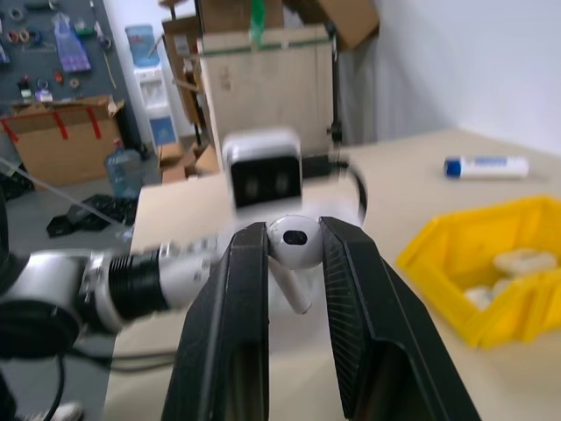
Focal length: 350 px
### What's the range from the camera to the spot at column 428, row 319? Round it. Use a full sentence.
The spot at column 428, row 319 is at a depth of 0.06 meters.

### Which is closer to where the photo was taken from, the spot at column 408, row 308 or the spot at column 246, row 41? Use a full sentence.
Weighing the spot at column 408, row 308 against the spot at column 246, row 41 for camera distance, the nearer is the spot at column 408, row 308.

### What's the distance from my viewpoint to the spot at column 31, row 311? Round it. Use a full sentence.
The spot at column 31, row 311 is at a depth of 0.23 meters.

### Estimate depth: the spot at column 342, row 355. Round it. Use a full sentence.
The range from the camera to the spot at column 342, row 355 is 0.07 meters.

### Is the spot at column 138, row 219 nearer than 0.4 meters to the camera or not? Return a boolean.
false

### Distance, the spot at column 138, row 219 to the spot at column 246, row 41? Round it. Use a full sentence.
The estimated distance from the spot at column 246, row 41 to the spot at column 138, row 219 is 0.69 meters.

